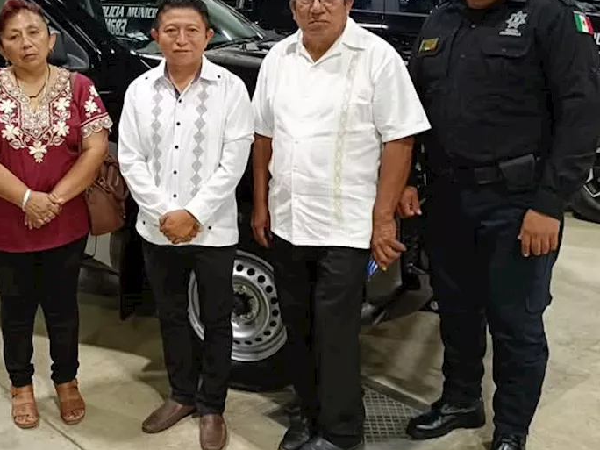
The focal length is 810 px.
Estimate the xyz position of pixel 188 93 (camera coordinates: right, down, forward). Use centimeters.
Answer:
(-34, -40, 244)

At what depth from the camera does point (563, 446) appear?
289cm

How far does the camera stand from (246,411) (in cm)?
301

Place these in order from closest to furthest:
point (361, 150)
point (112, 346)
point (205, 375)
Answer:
point (361, 150) → point (205, 375) → point (112, 346)

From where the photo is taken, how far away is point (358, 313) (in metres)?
2.50

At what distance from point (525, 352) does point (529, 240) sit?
1.30 ft

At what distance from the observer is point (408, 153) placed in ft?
7.70

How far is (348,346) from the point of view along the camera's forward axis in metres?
2.50

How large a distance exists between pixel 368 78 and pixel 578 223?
3609 mm

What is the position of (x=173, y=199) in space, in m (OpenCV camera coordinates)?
(-0.39, -0.08, 2.48)

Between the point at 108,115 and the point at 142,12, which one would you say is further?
the point at 142,12

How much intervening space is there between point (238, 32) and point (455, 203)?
179 centimetres

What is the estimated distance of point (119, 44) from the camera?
3.19 m

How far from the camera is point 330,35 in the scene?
2287mm

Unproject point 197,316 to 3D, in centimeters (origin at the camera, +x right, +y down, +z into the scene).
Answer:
(-39, 34, 307)

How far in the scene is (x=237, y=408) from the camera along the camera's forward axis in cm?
303

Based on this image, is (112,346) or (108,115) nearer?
(108,115)

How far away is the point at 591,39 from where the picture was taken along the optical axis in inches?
91.1

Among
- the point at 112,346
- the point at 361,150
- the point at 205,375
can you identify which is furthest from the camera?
the point at 112,346

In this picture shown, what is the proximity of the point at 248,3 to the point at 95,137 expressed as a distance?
4.25m

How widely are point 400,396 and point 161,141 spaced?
4.58 feet

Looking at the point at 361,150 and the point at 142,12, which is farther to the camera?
the point at 142,12

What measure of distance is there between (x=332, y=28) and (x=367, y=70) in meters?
0.15
